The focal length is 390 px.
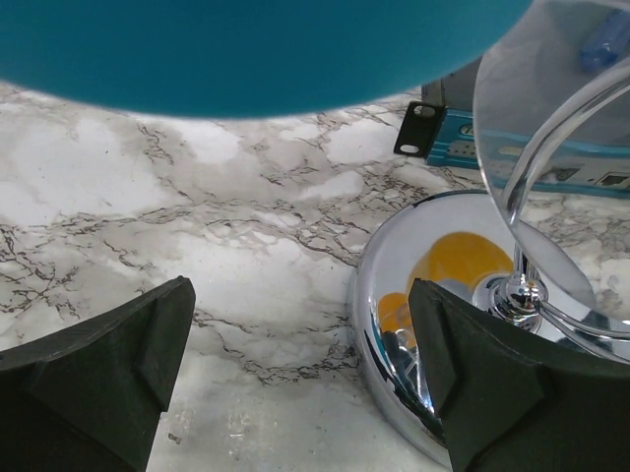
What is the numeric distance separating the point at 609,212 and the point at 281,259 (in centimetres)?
20.7

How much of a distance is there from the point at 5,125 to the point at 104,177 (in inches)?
3.34

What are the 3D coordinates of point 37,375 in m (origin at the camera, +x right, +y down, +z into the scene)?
(-0.050, 0.024, 0.068)

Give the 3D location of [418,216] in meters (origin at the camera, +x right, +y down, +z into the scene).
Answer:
(0.054, -0.013, 0.208)

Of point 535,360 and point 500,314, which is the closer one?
point 535,360

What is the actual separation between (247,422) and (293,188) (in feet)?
0.43

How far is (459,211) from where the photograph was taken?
211 mm

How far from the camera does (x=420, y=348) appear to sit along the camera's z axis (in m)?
0.14

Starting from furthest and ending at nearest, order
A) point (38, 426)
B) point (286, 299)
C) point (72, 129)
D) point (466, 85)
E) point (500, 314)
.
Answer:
point (72, 129), point (466, 85), point (286, 299), point (500, 314), point (38, 426)

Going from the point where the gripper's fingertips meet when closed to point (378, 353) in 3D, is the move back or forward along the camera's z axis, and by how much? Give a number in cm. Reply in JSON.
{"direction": "forward", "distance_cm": 2.6}

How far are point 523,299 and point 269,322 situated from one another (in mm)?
120

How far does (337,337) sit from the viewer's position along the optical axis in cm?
19.3

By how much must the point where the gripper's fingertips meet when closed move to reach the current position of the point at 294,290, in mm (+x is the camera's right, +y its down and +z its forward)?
(-6, 7, 55)

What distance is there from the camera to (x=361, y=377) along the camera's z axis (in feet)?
0.60

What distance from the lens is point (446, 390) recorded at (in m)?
0.11

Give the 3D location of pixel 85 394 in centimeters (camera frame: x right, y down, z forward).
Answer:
(-5.0, 3.3, 8.1)

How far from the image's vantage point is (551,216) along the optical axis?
23.6 centimetres

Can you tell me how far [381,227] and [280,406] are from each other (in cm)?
10.2

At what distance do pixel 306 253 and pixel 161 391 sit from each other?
11.1cm

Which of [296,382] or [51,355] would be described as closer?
[51,355]

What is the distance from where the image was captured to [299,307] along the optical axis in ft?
0.65

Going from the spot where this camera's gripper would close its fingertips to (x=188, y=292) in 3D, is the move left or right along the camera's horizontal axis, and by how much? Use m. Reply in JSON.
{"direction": "left", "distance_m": 0.043}

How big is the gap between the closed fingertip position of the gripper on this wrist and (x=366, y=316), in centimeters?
4.7

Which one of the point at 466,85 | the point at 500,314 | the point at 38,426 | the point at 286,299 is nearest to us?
the point at 38,426

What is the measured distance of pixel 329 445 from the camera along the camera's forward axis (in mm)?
169

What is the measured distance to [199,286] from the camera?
20.2 cm

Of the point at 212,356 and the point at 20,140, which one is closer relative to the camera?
the point at 212,356
